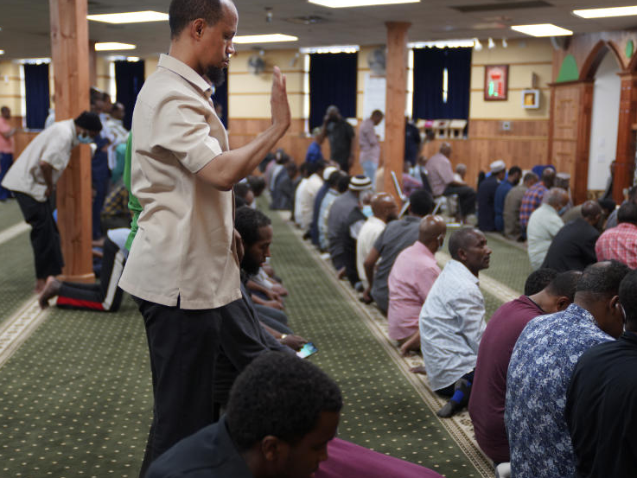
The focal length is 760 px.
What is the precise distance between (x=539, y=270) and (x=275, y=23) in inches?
339

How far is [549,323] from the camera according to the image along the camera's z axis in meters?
2.32

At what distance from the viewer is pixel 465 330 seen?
139 inches

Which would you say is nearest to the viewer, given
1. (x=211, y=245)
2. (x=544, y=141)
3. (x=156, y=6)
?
(x=211, y=245)

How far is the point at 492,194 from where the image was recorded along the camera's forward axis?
959 centimetres

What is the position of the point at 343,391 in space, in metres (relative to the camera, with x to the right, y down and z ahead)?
(0.12, 0.74, 3.68)

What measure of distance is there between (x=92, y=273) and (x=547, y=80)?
32.1ft

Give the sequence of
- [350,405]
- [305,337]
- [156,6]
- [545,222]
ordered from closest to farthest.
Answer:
[350,405] < [305,337] < [545,222] < [156,6]

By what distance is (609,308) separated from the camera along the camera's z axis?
2335mm

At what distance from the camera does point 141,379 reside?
3.87m

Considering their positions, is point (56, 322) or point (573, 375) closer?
point (573, 375)

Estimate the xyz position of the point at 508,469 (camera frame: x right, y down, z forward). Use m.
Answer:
(0.69, 0.83, 2.71)

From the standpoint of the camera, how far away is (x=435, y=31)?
1158 centimetres

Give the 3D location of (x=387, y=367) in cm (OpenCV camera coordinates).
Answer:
(38, 71, 418)

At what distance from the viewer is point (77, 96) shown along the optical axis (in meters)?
5.75

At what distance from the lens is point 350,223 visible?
20.6ft

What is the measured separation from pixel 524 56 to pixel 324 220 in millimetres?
7421

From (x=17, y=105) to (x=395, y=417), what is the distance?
56.6 feet

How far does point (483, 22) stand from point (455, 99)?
373 cm

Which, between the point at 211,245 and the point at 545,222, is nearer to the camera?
the point at 211,245

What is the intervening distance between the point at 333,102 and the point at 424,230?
37.5 feet

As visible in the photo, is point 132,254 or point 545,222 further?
point 545,222

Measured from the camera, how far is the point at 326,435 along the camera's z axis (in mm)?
1237
